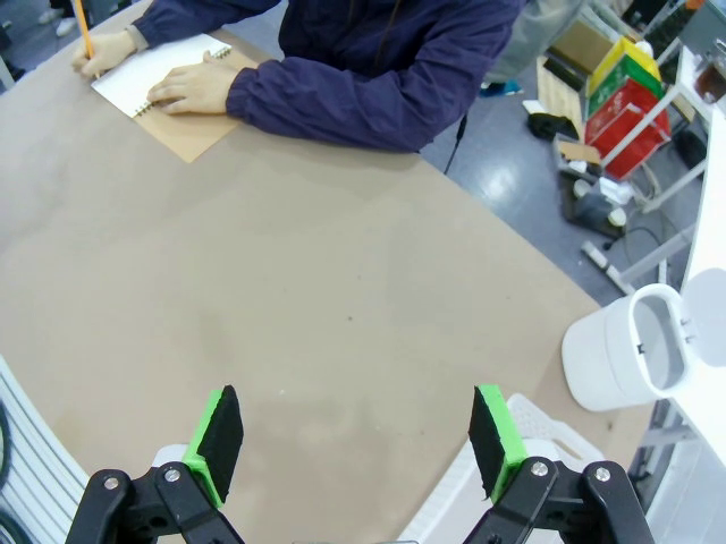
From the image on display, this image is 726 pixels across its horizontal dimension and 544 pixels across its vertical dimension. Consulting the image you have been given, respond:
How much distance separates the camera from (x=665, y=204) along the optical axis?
6.489 feet

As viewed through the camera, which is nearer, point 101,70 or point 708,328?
point 708,328

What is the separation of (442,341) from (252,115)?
0.38 metres

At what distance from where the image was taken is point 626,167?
182.4 centimetres

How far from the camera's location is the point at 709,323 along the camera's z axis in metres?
0.38

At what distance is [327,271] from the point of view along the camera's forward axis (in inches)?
19.13

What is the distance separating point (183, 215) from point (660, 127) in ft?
6.86

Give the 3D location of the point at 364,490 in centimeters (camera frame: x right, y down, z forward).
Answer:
(0.2, 22.2, 40.6)

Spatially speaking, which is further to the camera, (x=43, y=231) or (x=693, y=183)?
(x=693, y=183)

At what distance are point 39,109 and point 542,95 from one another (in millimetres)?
2331

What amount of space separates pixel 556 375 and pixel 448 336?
161mm

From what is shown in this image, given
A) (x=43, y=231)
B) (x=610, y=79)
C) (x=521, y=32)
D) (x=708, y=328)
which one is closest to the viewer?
(x=708, y=328)

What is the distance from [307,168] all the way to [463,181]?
1285 mm

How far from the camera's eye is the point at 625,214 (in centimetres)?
175.2

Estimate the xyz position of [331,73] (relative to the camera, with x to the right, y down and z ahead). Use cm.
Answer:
(-4.1, -27.8, 49.7)

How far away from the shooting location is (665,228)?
1.90 metres

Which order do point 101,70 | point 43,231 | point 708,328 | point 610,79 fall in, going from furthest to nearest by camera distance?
1. point 610,79
2. point 101,70
3. point 43,231
4. point 708,328

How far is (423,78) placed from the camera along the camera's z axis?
1.648ft

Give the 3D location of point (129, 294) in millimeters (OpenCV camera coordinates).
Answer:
(-274, 13, 433)

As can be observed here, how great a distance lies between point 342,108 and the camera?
0.49 meters

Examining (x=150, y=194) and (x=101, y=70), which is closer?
(x=150, y=194)

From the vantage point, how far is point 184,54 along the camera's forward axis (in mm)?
570

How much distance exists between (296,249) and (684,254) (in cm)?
241.5
